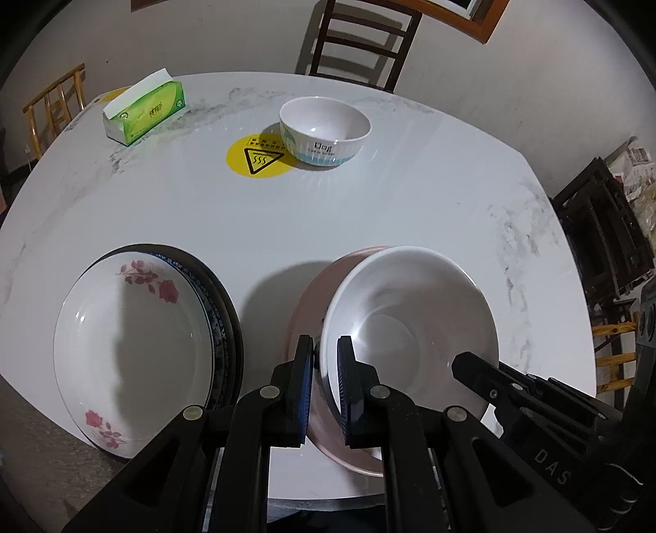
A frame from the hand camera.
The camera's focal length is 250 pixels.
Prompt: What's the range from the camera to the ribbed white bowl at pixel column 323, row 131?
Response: 12.6 in from the camera.

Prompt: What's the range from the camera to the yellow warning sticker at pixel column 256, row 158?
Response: 11.6 in from the camera.

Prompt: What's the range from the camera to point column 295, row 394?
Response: 3.1 in from the camera.

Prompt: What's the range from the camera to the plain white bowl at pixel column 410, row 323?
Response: 6.7 in from the camera.

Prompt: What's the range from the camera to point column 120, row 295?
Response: 6.9 in from the camera.

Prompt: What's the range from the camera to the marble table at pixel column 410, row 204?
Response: 12.1 in from the camera.

